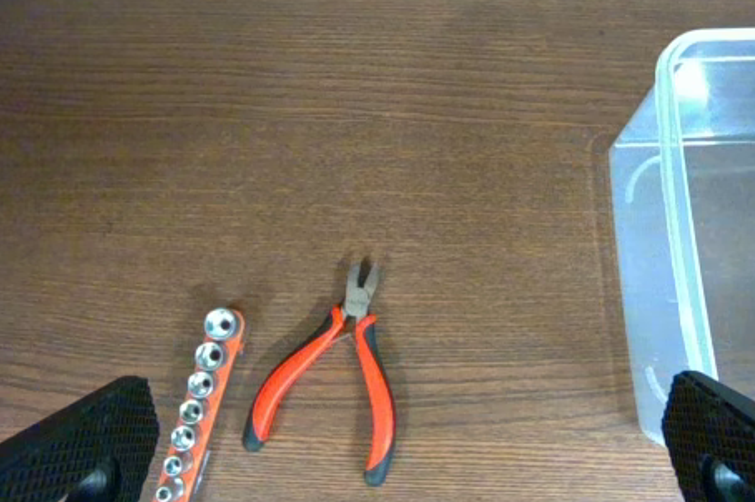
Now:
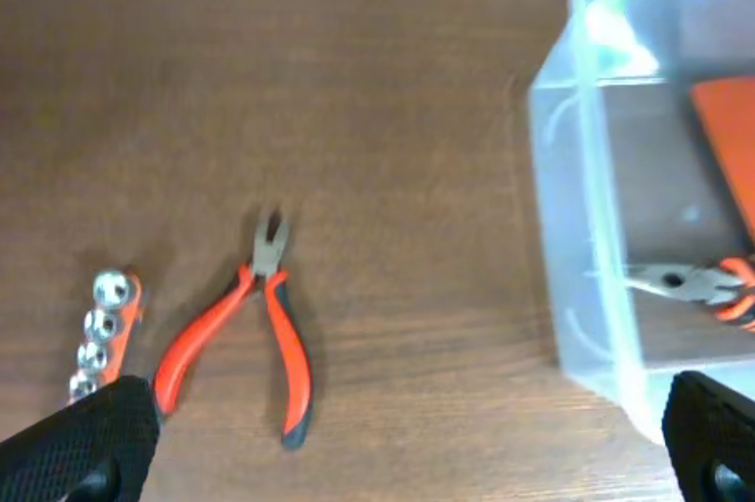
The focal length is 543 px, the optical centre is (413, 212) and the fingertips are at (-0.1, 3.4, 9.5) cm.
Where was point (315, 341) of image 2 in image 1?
[399, 382]
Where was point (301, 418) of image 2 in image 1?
[384, 455]
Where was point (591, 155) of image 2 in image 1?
[675, 211]
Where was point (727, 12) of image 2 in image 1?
out of view
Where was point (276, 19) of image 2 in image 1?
[372, 79]
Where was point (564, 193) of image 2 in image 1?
[644, 251]
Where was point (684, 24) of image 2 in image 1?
out of view
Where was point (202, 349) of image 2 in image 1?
[295, 383]
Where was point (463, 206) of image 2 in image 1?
[544, 260]
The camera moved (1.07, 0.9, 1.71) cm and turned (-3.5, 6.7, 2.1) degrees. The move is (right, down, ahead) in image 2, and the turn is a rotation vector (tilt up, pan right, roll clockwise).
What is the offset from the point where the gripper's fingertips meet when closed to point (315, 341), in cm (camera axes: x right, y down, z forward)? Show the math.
Same point in image 1: (399, 382)
Lens distortion: small
Without the rotation = (399, 382) rotated by (3.5, -6.7, -2.1) degrees = (341, 349)
Disparity in x = 341 − 315 = 26 px
Pixels from centre = 341 − 413 = -72 px
Depth = (focal length × move right − pixels from centre × move ahead) / disparity = (543 × 1.07 − (-72) × 1.71) / 26 = (581.01 − (-123.12)) / 26 = 704.13 / 26 = 27.1 cm
Right of the camera = (x − centre x) × depth / focal length = (315 − 413) × 27.1 / 543 = -4.9 cm
Down from the camera = (y − centre y) × depth / focal length = (341 − 212) × 27.1 / 543 = 6.4 cm
Offset = (right, down, depth) − fingertips = (-4.9, 6.4, 27.1) − (-0.1, 3.4, 9.5) = (-4.8, 3.0, 17.6) cm
Between the fingers? no
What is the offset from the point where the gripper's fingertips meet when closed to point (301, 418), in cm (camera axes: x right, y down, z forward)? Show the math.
Same point in image 1: (384, 455)
Lens distortion: small
Without the rotation = (384, 455) rotated by (3.5, -6.7, -2.1) degrees = (329, 421)
Disparity in x = 329 − 301 = 28 px
Pixels from centre = 329 − 413 = -84 px
Depth = (focal length × move right − pixels from centre × move ahead) / disparity = (543 × 1.07 − (-84) × 1.71) / 28 = (581.01 − (-143.64)) / 28 = 724.65 / 28 = 25.9 cm
Right of the camera = (x − centre x) × depth / focal length = (301 − 413) × 25.9 / 543 = -5.3 cm
Down from the camera = (y − centre y) × depth / focal length = (418 − 212) × 25.9 / 543 = 9.8 cm
Offset = (right, down, depth) − fingertips = (-5.3, 9.8, 25.9) − (-0.1, 3.4, 9.5) = (-5.2, 6.4, 16.4) cm
Between the fingers? no
